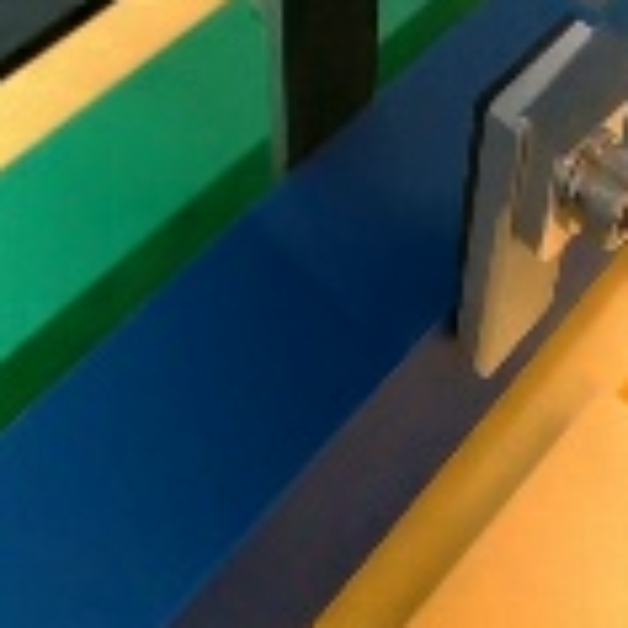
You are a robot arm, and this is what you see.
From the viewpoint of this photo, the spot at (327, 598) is 142 millimetres away.
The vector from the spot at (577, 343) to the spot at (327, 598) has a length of 86 millimetres.
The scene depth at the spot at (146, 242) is 174 millimetres.
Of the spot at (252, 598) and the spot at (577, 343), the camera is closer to the spot at (252, 598).
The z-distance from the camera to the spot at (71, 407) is 124 millimetres.
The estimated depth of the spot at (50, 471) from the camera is 119 millimetres.
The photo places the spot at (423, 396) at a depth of 137 millimetres.
